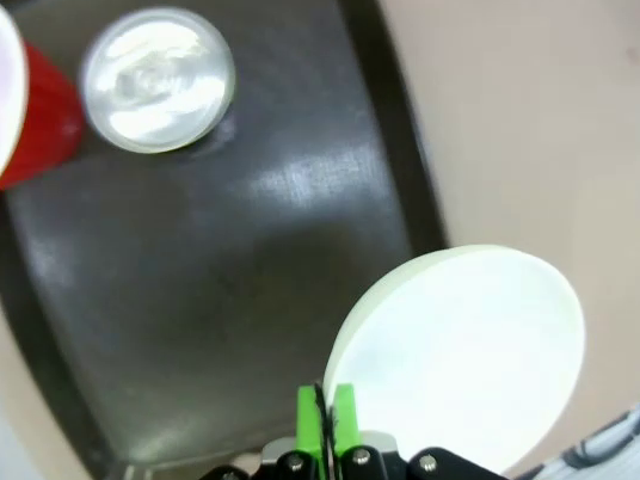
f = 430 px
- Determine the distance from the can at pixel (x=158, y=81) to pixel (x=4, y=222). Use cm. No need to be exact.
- That's roughly 18 cm.
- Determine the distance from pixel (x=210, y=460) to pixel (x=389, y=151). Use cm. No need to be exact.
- That's roughly 25 cm.
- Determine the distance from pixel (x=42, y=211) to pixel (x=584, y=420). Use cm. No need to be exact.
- That's roughly 49 cm.
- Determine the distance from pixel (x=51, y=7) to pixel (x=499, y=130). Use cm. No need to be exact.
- That's roughly 32 cm.
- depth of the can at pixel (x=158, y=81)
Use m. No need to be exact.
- That's 0.13 m.
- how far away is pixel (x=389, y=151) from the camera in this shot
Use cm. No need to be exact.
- Roughly 27 cm from the viewpoint.
